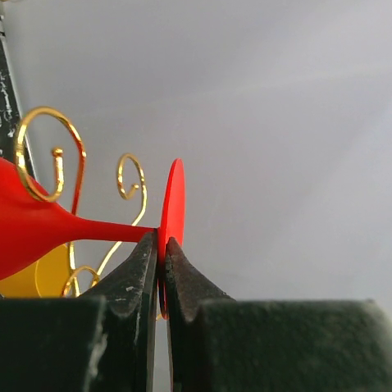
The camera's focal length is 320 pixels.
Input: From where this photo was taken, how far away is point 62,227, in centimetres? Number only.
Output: 13.8
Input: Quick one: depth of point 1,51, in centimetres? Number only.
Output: 57.4
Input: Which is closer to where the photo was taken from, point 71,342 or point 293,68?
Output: point 71,342
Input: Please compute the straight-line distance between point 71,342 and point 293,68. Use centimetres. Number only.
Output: 60.0
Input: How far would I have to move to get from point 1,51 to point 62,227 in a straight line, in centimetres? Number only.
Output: 60.8
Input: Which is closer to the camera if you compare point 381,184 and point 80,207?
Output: point 381,184
